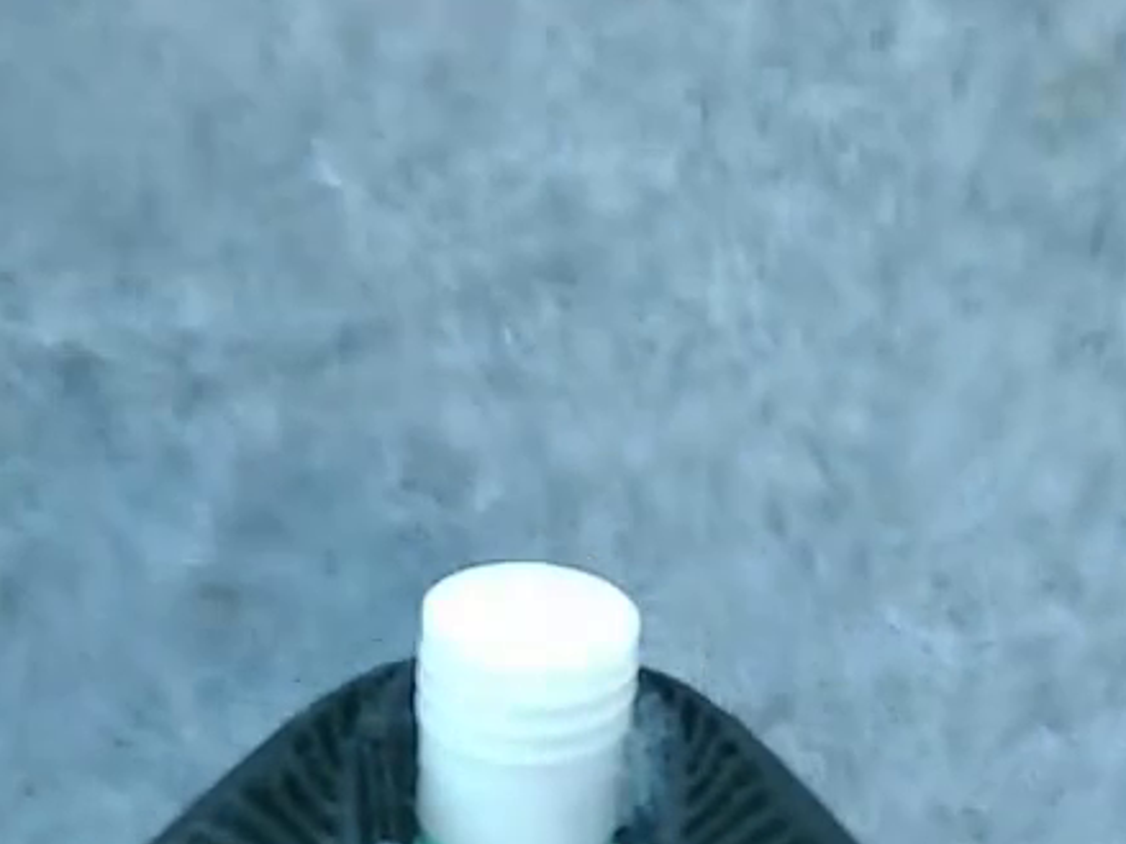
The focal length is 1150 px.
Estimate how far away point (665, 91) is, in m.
0.149
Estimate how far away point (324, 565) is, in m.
0.165
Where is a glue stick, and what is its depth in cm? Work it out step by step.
Pixel: (527, 668)
Edge pixels: (421, 824), (610, 835)
Apparent span = √((610 - 421)² + (835 - 824)²) = 189 px
Real span ≈ 1.9 cm
Depth = focal length · real span / apparent span = 1150 · 1.9 / 189 = 11.6 cm
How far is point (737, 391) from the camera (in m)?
0.152
